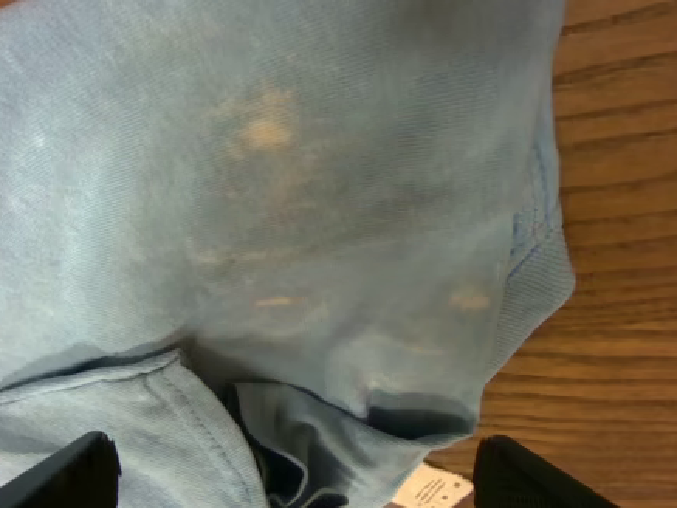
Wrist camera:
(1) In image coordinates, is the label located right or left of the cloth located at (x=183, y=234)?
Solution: right
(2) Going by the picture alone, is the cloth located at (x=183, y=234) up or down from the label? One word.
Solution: up
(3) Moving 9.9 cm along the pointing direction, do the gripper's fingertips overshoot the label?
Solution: yes
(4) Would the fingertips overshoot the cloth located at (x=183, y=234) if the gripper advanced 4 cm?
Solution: no
